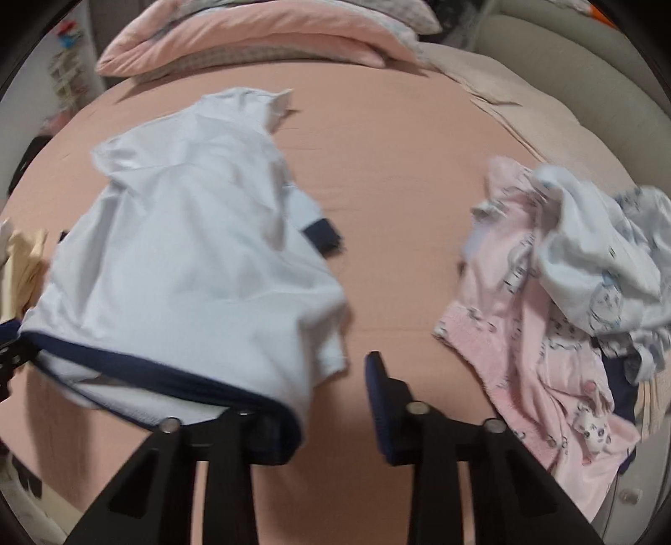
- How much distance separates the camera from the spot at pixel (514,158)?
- around 306 mm
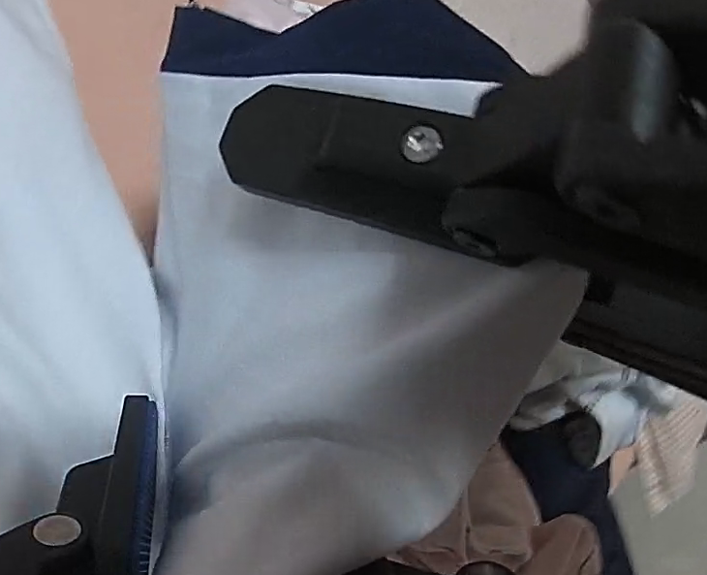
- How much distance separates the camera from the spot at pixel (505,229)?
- around 73 mm
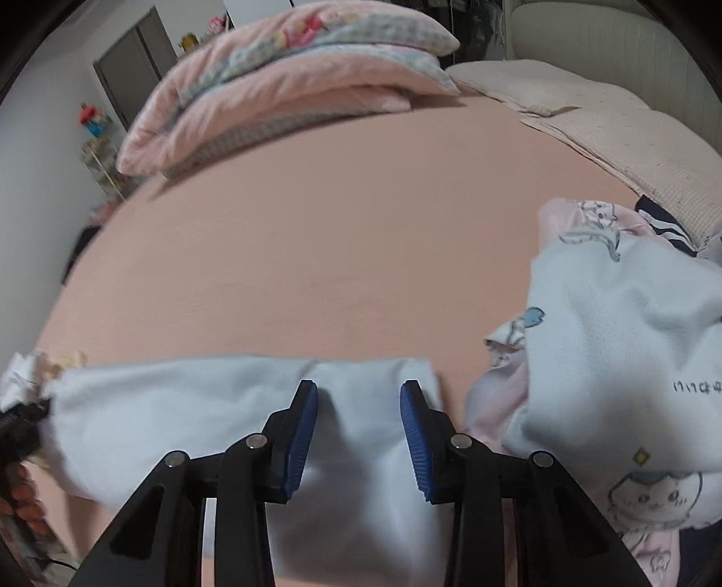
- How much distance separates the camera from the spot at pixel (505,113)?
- around 403 mm
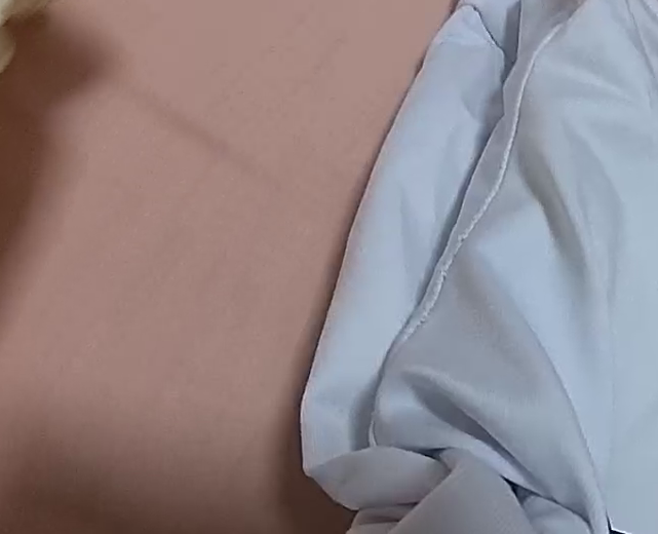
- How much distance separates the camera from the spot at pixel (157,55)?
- around 174 mm
